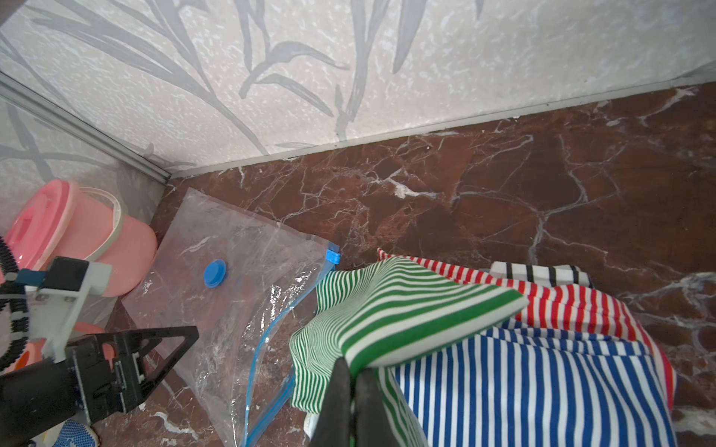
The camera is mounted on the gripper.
Question: Looking from the camera, how much further away is the spot at pixel <126, 220> than the spot at pixel <424, 188>?
Answer: Estimated 17.4 cm.

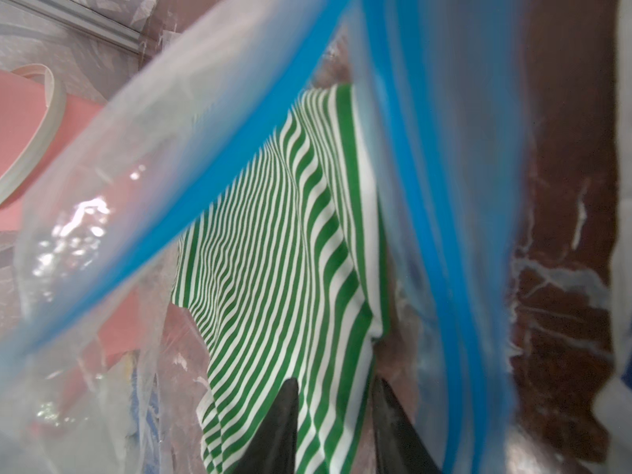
Question: Looking from the camera, how much further away is the spot at pixel <298, 440> than the spot at pixel <580, 113>?
Answer: Estimated 7.0 cm.

